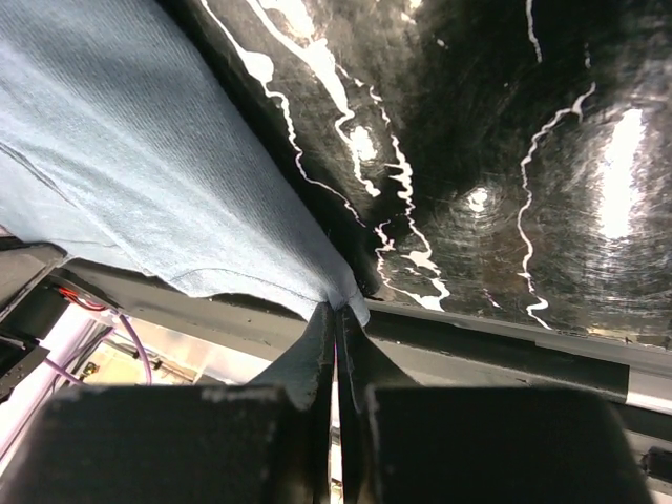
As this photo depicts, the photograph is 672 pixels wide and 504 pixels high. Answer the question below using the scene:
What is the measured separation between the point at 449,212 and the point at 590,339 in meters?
0.087

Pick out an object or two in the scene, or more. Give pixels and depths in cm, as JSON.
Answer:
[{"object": "cloth", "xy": [137, 180], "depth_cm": 12.8}]

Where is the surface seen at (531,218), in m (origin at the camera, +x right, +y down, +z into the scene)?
(0.042, -0.008, 0.089)

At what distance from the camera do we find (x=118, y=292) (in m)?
0.385

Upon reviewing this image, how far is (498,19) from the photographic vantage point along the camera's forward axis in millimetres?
57

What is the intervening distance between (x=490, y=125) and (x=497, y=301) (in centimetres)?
6.9

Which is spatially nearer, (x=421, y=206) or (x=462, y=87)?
(x=462, y=87)

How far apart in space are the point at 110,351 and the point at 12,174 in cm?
122.5

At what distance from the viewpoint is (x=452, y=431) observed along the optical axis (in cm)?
3.2

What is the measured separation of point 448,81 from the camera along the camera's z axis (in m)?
0.068

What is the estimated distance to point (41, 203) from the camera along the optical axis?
20.9cm

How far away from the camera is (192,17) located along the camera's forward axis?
77 mm

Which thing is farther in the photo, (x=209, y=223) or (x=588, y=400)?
(x=209, y=223)

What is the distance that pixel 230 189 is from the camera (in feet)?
0.326

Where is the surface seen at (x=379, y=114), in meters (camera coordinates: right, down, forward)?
(0.008, -0.028, 0.080)

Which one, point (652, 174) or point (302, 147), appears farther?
point (302, 147)

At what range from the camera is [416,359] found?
0.660 feet

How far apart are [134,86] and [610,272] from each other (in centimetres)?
11.0
